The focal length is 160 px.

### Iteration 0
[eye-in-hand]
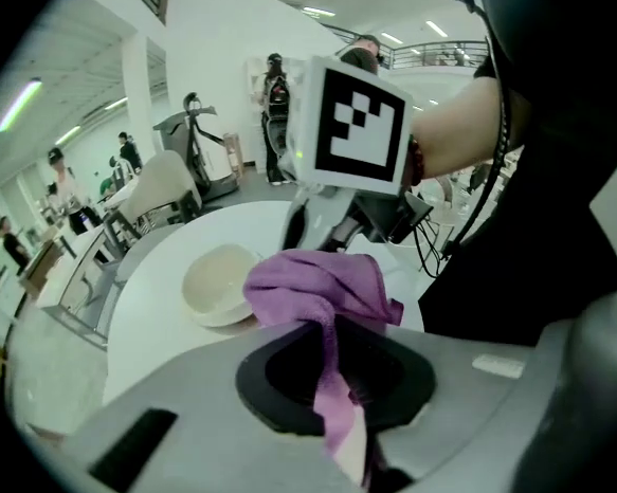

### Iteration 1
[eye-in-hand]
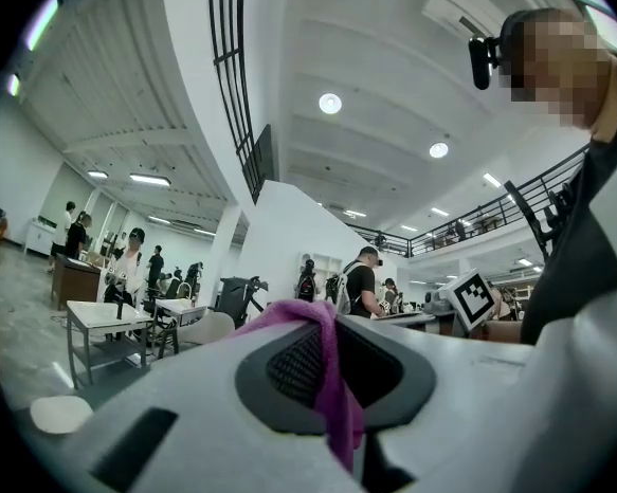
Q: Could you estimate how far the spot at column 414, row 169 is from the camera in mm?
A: Around 4963 mm.
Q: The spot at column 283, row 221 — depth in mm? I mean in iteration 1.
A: Estimated at 3809 mm.
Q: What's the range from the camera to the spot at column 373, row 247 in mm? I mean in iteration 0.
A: It's 254 mm away.
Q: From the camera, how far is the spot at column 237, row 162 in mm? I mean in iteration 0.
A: 2149 mm or so.
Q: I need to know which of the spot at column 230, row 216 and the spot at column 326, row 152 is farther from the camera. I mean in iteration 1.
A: The more distant is the spot at column 326, row 152.
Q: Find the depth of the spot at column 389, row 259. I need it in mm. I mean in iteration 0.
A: Close to 235 mm.
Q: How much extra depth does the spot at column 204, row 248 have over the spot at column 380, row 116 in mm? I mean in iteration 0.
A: Something like 214 mm.
